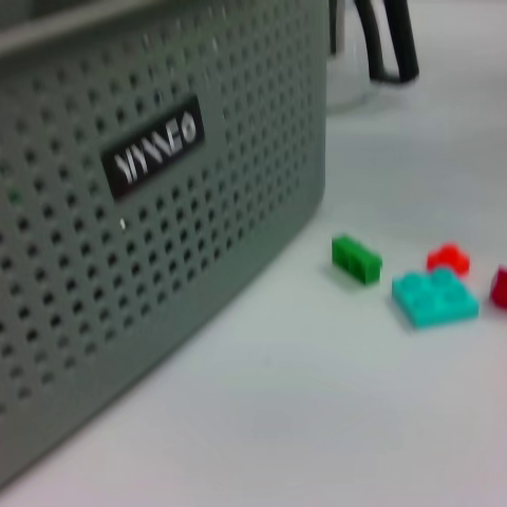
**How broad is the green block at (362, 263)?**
1.7 centimeters

